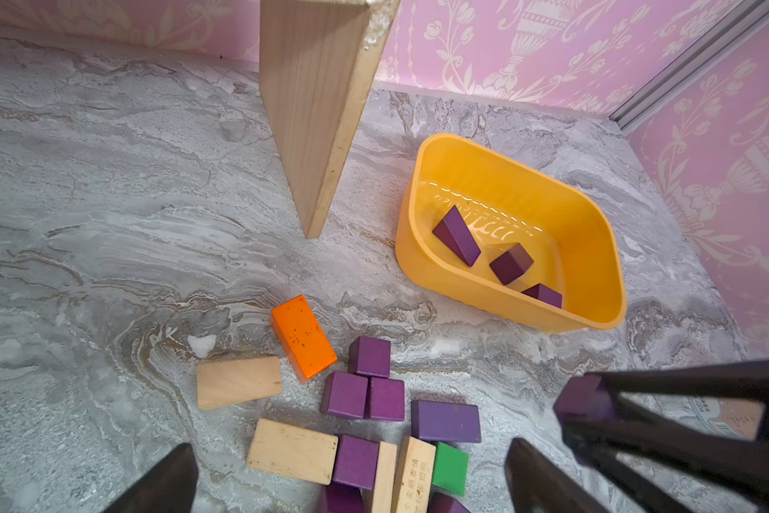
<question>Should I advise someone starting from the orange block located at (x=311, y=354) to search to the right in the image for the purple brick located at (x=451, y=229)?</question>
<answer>yes</answer>
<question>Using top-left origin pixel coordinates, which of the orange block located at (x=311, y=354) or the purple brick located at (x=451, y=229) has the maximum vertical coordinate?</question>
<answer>the orange block</answer>
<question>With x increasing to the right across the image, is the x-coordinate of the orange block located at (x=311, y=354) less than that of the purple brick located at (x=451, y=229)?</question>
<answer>yes</answer>
